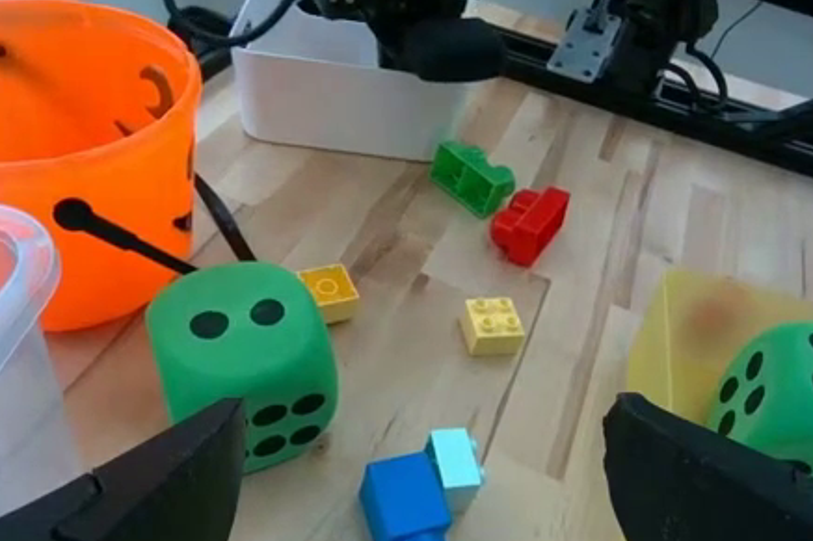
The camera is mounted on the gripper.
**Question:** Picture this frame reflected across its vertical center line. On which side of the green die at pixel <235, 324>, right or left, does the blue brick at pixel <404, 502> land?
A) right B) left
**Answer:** B

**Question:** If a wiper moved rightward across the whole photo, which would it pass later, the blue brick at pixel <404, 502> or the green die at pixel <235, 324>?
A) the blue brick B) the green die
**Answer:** A

